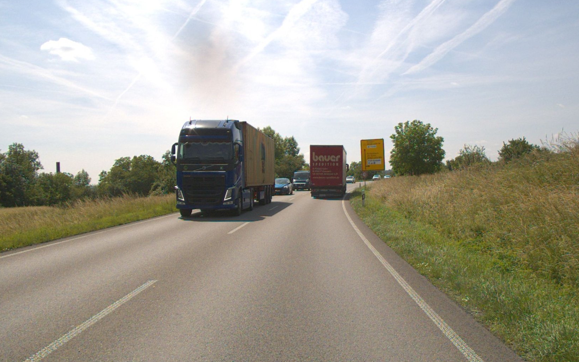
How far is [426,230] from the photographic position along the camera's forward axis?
16.7m

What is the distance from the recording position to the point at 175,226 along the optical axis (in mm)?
18648

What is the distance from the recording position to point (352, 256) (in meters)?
11.4

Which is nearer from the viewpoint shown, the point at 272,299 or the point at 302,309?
the point at 302,309

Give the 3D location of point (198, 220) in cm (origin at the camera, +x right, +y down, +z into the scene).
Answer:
(-335, 140, 2124)

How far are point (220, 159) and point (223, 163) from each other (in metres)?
0.21

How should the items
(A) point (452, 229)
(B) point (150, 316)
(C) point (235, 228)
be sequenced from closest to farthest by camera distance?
(B) point (150, 316)
(A) point (452, 229)
(C) point (235, 228)

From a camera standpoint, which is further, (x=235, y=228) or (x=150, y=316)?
(x=235, y=228)

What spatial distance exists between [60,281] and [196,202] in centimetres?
1541

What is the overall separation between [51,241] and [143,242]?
250 cm

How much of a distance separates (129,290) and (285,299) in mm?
2191

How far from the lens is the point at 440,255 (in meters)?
10.7

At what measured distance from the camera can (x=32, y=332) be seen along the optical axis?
581 centimetres

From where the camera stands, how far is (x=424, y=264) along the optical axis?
1017 cm

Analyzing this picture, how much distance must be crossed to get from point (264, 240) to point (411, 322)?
28.1 ft

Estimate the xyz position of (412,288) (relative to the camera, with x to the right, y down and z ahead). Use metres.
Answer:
(1.75, 1.46, 8.05)

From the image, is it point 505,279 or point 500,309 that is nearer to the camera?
point 500,309

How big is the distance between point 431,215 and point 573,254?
11.1 meters

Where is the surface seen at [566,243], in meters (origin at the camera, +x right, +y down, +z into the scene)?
(4.68, 1.00, 9.49)

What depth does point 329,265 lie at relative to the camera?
1030 cm

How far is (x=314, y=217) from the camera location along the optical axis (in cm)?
2293

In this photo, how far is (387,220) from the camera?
1924cm

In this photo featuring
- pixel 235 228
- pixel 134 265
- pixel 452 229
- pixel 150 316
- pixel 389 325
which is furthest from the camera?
pixel 235 228
